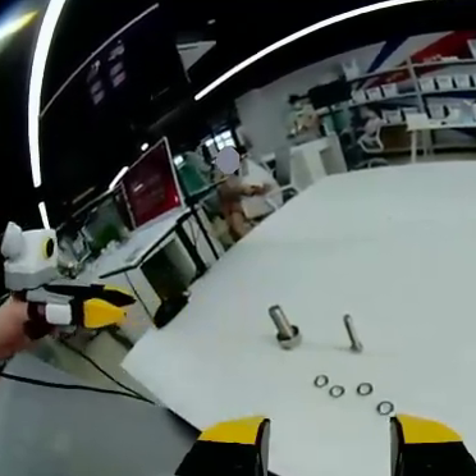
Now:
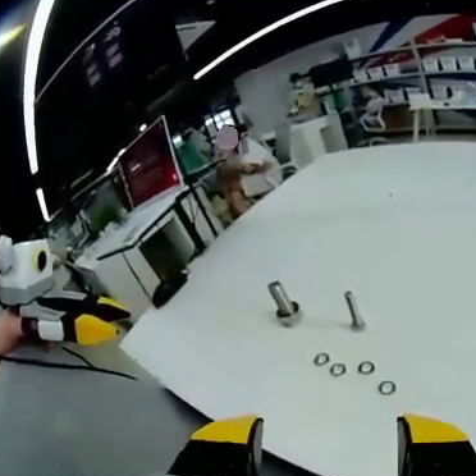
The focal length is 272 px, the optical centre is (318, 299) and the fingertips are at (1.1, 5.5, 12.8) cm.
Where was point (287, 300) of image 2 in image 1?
[287, 323]
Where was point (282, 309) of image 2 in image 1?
[282, 332]
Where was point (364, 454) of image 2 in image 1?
[363, 473]
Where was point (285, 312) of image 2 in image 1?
[285, 336]
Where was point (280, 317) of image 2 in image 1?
[280, 341]
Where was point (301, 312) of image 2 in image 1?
[300, 336]
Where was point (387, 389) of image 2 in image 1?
[385, 409]
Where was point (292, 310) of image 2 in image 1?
[292, 333]
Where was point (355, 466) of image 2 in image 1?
out of view
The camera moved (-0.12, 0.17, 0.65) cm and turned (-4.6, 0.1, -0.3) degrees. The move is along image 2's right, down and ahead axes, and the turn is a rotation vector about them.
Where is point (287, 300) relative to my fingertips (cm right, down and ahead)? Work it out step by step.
In image 1: (287, 323)
Lens distortion: small
Without the rotation = (287, 323) rotated by (4.6, -0.1, 0.3) degrees = (287, 301)
Disparity in y = 301 - 300 = 1 px, too small to triangulate
Estimated depth ~ 37.5 cm
Right of the camera = (x - centre x) * depth / focal length = (287 - 318) * 37.5 / 272 = -4.3 cm
Down from the camera = (y - centre y) * depth / focal length = (300 - 299) * 37.5 / 272 = 0.1 cm
From the fingertips = (right, down, depth) - fingertips = (-4.3, 0.1, 37.5) - (1.1, 5.5, 12.8) = (-5.4, -5.4, 24.7) cm
Would the fingertips close on that exact spot? no
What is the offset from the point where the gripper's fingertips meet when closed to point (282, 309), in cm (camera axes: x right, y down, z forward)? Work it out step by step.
In image 1: (282, 332)
Lens distortion: small
Without the rotation = (282, 332) rotated by (4.6, -0.1, 0.3) degrees = (282, 310)
Disparity in y = 310 - 309 = 1 px, too small to triangulate
Estimated depth ~ 37.8 cm
Right of the camera = (x - centre x) * depth / focal length = (282 - 318) * 37.8 / 272 = -5.0 cm
Down from the camera = (y - centre y) * depth / focal length = (309 - 299) * 37.8 / 272 = 1.4 cm
From the fingertips = (right, down, depth) - fingertips = (-5.0, 1.4, 37.8) - (1.1, 5.5, 12.8) = (-6.1, -4.1, 25.0) cm
Would the fingertips close on that exact spot? no
